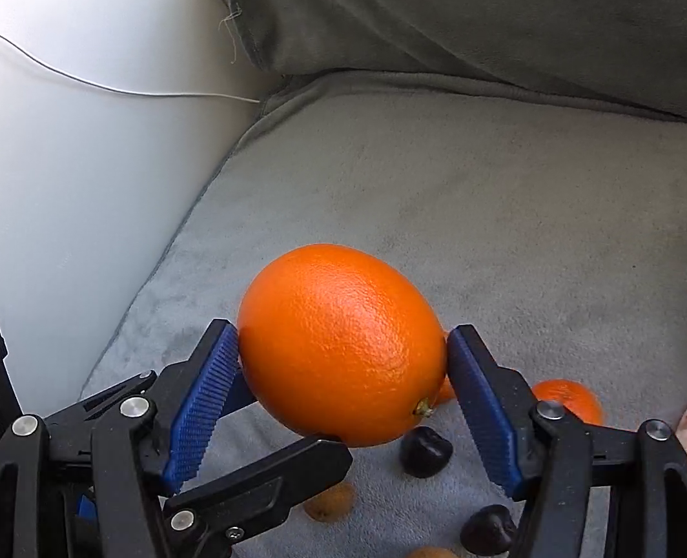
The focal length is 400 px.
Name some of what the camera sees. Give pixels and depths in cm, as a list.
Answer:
- large orange (343, 343): 10.2 cm

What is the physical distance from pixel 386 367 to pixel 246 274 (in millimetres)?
217

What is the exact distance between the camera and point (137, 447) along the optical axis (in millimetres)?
67

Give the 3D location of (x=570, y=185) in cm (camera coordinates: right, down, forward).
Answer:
(13.3, -5.1, 20.1)

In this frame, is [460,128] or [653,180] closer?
[653,180]

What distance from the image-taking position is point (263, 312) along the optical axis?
114 mm

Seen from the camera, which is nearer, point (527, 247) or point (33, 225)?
point (527, 247)

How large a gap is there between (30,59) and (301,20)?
250 millimetres

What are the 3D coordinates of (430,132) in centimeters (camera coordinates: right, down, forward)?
(6.5, -10.7, 27.5)

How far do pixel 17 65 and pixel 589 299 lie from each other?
448 mm

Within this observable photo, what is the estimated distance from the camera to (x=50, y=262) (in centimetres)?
30.4

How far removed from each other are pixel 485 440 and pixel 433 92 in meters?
0.284

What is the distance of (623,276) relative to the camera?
6.46 inches

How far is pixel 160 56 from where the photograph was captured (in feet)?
1.037

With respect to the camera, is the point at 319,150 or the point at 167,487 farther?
the point at 319,150

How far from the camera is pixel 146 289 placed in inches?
14.27

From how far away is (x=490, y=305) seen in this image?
19.7cm

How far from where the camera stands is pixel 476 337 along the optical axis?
108mm
